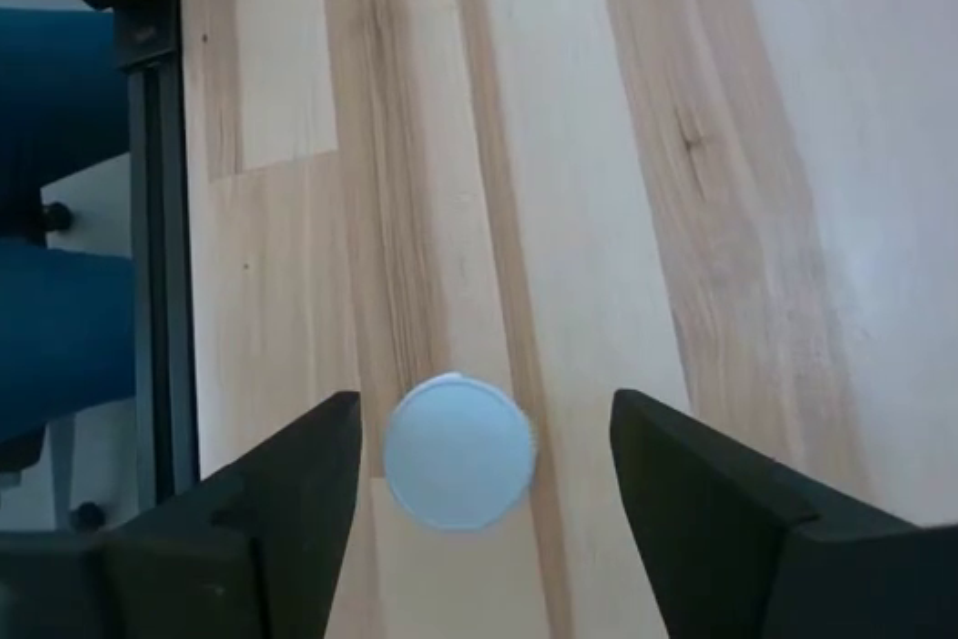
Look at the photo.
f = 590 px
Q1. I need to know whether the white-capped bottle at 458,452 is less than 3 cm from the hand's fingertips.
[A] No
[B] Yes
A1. [B]

